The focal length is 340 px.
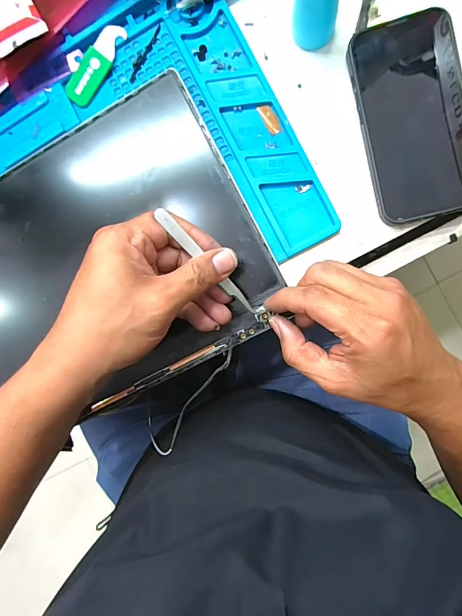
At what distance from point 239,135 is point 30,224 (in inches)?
26.89

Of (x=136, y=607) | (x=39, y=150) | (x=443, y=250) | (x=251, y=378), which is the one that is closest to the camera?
(x=136, y=607)

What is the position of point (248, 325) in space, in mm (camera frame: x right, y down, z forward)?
(14, 14, 284)

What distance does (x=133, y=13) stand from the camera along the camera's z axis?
0.932 ft

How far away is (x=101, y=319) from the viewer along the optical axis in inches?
8.18

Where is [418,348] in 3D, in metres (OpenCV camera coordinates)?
(0.123, 0.027, 0.222)

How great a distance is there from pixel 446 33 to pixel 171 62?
0.212 meters

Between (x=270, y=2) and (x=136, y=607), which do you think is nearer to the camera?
(x=136, y=607)

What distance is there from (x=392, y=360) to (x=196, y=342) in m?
0.154

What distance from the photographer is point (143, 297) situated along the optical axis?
0.699ft

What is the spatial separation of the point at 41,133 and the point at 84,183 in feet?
1.734

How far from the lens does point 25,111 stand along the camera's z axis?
11.67 inches

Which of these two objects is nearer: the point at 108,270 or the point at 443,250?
the point at 108,270

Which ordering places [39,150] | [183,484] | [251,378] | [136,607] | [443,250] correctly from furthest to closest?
[443,250], [251,378], [39,150], [183,484], [136,607]

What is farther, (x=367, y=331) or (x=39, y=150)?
(x=39, y=150)

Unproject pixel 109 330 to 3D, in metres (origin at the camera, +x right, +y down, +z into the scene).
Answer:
(-0.075, 0.014, 0.209)

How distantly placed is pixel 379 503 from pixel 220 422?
153 mm

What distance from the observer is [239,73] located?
0.279 m

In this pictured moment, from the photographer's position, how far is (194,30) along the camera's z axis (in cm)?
28.3

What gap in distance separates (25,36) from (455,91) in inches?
12.94

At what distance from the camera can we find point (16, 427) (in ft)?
0.698

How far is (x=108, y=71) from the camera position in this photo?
290 millimetres

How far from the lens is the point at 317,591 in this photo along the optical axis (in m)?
0.185
